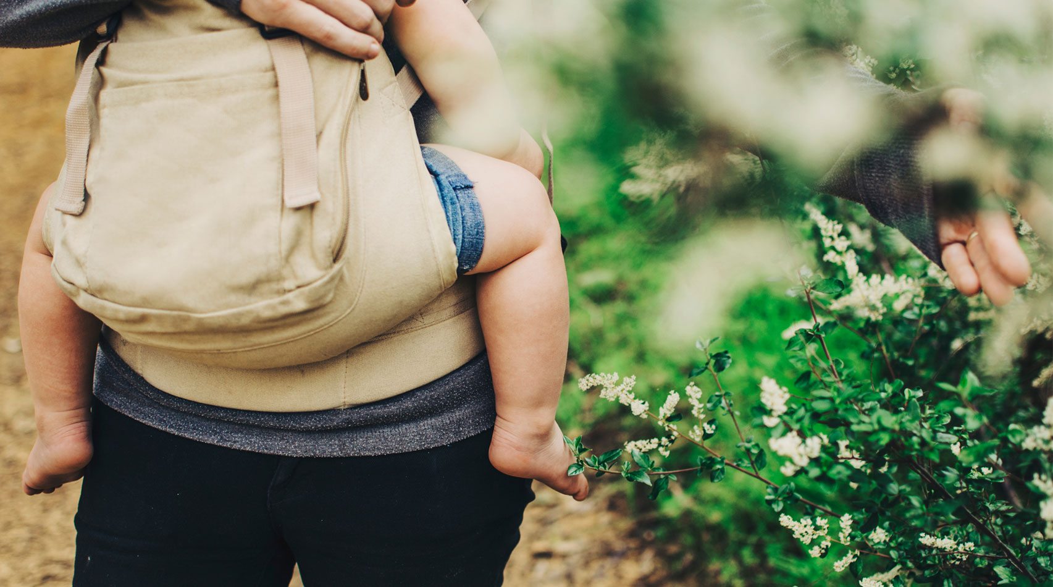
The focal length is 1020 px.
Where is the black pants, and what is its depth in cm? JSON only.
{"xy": [289, 515], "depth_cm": 86.8}
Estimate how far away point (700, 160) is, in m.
0.738
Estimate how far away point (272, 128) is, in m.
0.729
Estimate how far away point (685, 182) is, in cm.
74.8
